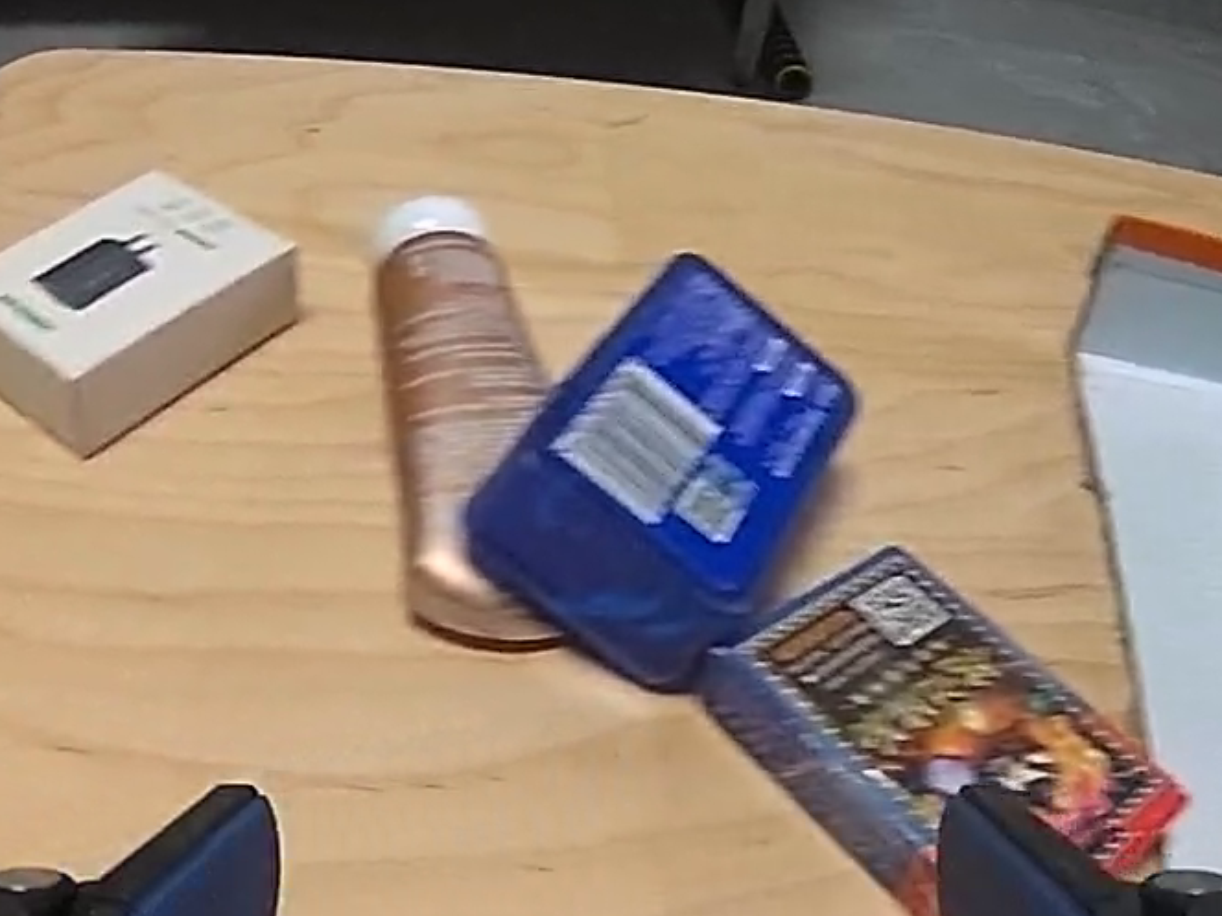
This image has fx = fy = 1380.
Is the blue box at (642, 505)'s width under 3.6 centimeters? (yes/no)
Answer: no
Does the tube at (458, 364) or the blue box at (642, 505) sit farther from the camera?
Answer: tube
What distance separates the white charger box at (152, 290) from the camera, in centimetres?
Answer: 33
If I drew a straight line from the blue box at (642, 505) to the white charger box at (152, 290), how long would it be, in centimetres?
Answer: 14
